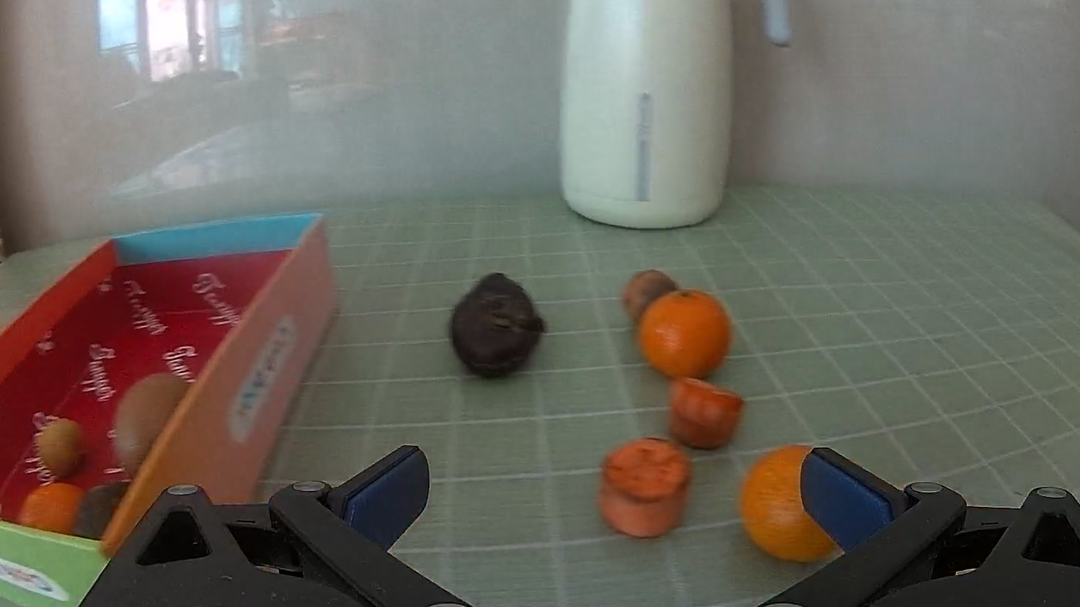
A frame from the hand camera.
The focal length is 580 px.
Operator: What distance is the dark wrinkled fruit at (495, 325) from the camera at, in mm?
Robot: Approximately 257 mm
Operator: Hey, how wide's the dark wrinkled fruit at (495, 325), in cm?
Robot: Approximately 4.5 cm
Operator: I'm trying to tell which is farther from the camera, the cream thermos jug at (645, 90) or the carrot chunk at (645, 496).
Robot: The cream thermos jug
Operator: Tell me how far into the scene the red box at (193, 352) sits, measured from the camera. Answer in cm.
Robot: Approximately 25.8 cm
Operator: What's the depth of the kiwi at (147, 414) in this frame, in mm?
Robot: Approximately 153 mm
